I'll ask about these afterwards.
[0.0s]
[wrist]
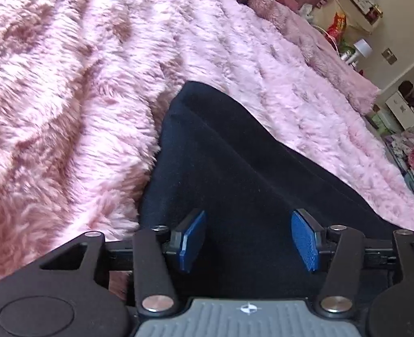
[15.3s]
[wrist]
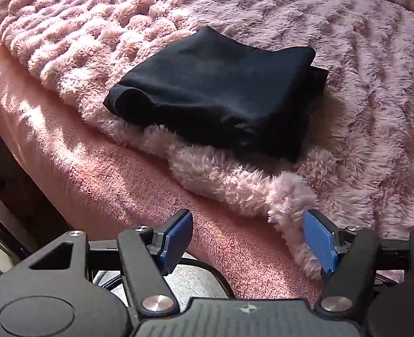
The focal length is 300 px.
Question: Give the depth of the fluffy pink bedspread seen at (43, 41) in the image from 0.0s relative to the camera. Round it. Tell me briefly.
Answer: 20 centimeters from the camera.

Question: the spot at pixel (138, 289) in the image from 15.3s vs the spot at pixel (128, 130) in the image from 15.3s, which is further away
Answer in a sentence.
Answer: The spot at pixel (128, 130) in the image from 15.3s is farther.

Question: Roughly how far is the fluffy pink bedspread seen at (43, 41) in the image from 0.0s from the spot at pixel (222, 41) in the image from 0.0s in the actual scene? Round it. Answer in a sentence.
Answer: The distance is about 28 centimeters.

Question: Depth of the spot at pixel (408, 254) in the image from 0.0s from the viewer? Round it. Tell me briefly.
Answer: Looks like 7 centimeters.

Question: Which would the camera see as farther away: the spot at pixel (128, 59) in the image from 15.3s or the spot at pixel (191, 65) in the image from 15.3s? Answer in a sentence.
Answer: It would be the spot at pixel (128, 59) in the image from 15.3s.

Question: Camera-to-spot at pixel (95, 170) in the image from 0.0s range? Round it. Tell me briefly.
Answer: 17 centimeters or so.

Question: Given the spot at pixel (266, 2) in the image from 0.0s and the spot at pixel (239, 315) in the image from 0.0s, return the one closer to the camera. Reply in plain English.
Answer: The spot at pixel (239, 315) in the image from 0.0s, by the look of it.

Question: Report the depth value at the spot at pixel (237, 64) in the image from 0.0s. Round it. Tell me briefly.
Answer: Close to 41 centimeters.

